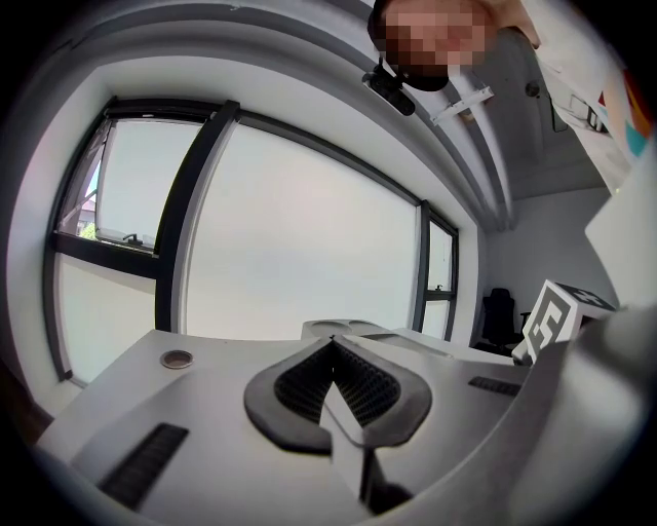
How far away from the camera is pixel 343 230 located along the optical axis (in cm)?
94.4

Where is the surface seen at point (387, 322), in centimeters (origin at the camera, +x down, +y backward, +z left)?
(47.2, -113.3, -44.9)

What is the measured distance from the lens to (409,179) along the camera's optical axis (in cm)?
106.7

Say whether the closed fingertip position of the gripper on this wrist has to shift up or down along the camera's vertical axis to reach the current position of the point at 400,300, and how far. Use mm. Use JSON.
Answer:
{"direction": "down", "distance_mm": 269}

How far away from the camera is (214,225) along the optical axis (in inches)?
23.64

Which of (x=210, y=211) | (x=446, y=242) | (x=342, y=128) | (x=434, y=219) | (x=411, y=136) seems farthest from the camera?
(x=446, y=242)

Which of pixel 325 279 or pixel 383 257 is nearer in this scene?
pixel 325 279

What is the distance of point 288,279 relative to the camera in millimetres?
771

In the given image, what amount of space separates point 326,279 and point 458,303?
185.4 cm

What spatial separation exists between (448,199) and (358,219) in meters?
0.975

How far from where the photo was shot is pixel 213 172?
0.573m

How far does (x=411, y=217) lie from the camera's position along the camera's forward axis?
4.343ft

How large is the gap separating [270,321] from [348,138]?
1.127 m

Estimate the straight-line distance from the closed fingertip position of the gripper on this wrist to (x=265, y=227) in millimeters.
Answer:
727

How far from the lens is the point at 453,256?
1.721m

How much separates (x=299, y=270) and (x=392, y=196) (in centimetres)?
99.5

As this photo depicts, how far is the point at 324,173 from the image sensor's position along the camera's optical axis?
0.890m

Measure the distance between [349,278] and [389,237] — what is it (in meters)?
0.491

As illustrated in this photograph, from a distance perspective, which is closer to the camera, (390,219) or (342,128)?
(342,128)

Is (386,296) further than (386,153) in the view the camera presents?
Yes

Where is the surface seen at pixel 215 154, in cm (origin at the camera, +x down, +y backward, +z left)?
(-51.3, -54.7, 54.9)

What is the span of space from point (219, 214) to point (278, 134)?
58.6 centimetres

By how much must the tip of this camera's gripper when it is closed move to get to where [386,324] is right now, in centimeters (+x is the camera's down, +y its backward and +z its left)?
(43.2, -101.6, -43.1)

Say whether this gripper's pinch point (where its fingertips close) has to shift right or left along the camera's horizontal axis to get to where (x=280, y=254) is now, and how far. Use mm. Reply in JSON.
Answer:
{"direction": "left", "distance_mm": 257}

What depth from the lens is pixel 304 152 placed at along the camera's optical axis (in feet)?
2.707

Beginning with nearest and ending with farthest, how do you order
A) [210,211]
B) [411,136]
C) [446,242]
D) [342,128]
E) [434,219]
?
[210,211] < [342,128] < [411,136] < [434,219] < [446,242]

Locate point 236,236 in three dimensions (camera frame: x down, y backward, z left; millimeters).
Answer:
(-118, -652, 436)
